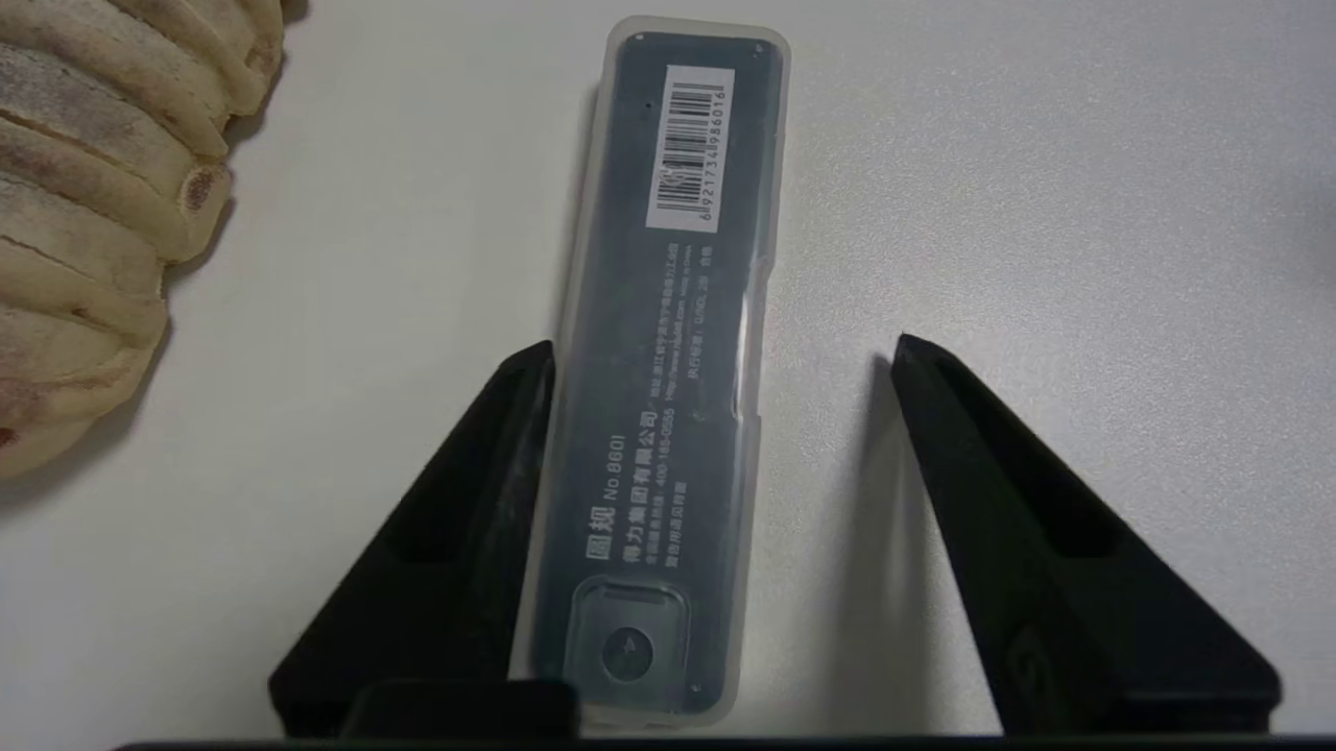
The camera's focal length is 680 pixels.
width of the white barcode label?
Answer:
about 1.3 centimeters
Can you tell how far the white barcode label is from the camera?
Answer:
about 12.4 centimeters
